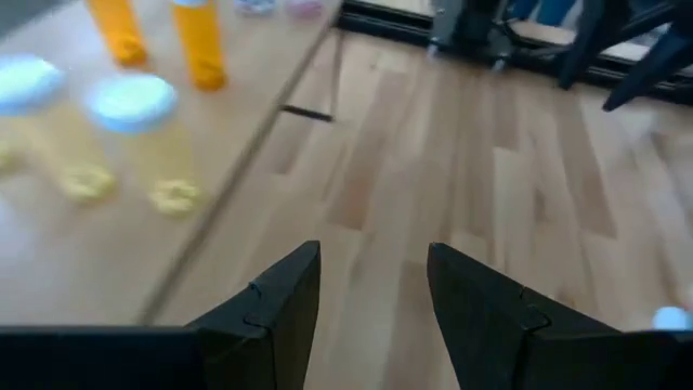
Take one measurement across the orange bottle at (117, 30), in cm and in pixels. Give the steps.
True size ≈ 2.1 cm
Edge pixels: (104, 37), (135, 23)
Apparent size = √((135 - 104)² + (37 - 23)²) = 34 px
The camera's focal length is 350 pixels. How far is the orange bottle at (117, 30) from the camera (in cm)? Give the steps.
Depth = focal length · true size / apparent size = 350 · 2.1 / 34 = 21.6 cm
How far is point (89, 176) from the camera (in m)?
0.164
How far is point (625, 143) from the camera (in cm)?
46.5
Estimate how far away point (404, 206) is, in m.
0.365
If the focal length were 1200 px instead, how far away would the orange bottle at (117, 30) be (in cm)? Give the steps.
Depth = focal length · true size / apparent size = 1200 · 2.1 / 34 = 74.1 cm
